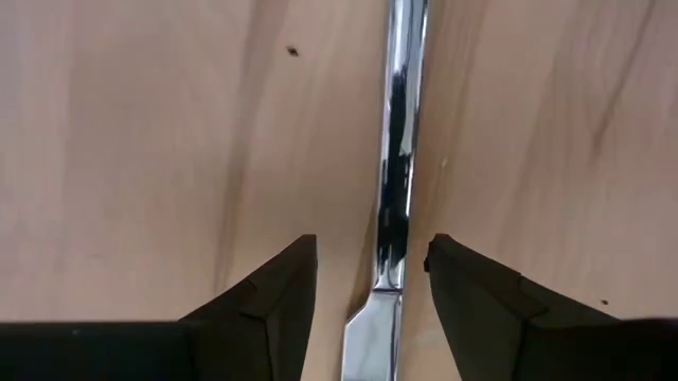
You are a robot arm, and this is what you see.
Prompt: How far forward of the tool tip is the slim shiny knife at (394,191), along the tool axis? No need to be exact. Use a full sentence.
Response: The approach-axis offset between the TCP and the slim shiny knife at (394,191) is 9 mm.

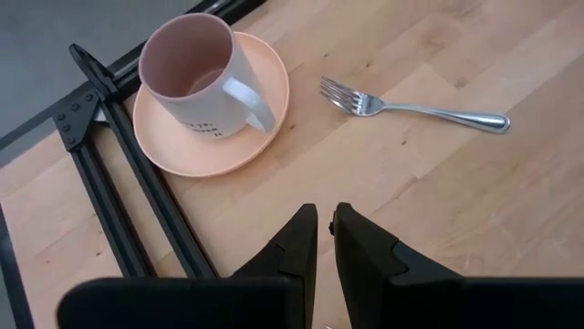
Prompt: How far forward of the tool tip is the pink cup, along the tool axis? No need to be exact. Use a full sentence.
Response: The approach-axis offset between the TCP and the pink cup is 260 mm.

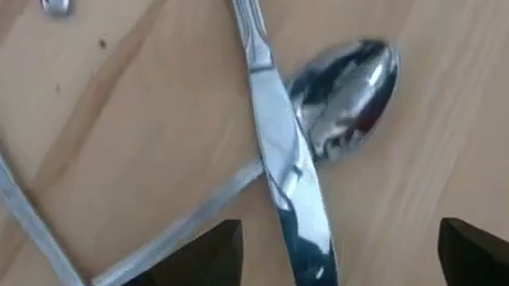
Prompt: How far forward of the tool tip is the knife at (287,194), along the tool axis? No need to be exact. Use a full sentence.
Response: The approach-axis offset between the TCP and the knife is 40 mm.

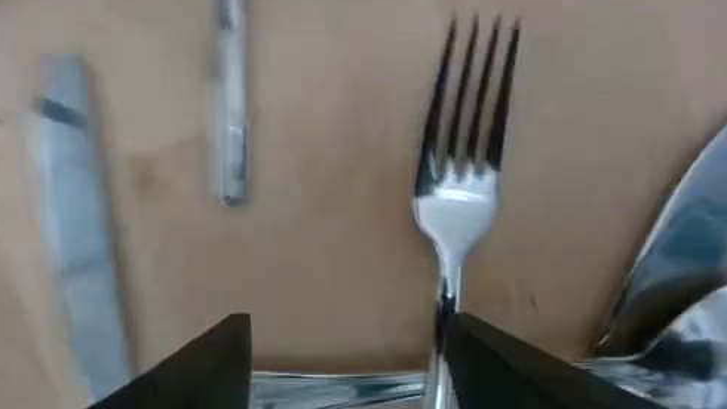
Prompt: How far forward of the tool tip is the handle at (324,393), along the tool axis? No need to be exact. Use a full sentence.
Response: The approach-axis offset between the TCP and the handle at (324,393) is 13 mm.

